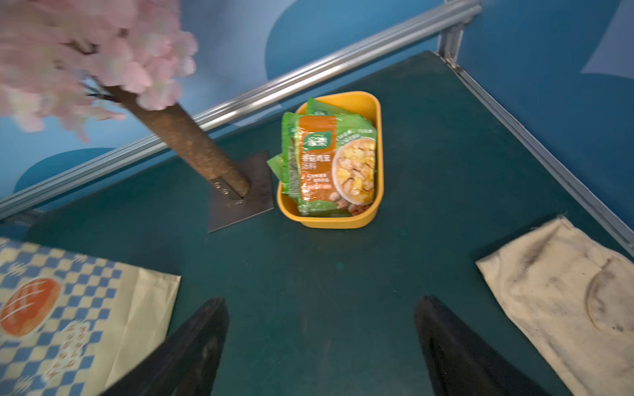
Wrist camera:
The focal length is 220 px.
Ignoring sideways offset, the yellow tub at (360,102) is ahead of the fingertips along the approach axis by 38.0 cm.
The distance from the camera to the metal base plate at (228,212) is 45.2 cm.
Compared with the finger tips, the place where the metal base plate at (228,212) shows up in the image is higher.
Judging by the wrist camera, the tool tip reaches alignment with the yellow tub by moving up.
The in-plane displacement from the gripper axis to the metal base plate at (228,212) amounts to 18.5 cm to the left and 15.8 cm down.
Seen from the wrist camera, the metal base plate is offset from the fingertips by 18.5 cm to the left.
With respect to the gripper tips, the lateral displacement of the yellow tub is 7.7 cm to the right.
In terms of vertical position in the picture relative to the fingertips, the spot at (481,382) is further down.
